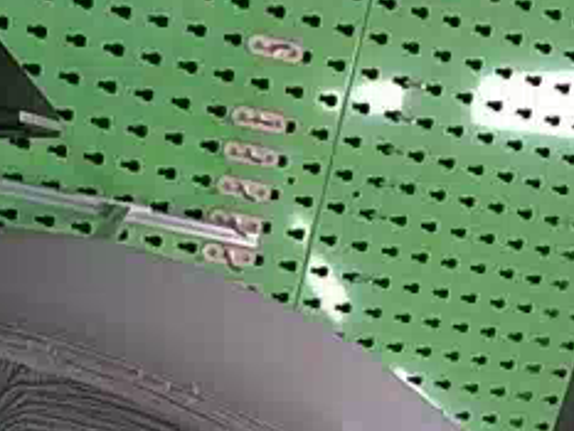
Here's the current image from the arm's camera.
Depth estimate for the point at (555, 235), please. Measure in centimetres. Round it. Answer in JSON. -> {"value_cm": 86}
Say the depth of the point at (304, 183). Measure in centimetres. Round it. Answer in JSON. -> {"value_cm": 77}
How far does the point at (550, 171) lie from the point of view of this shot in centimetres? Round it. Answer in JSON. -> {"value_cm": 83}
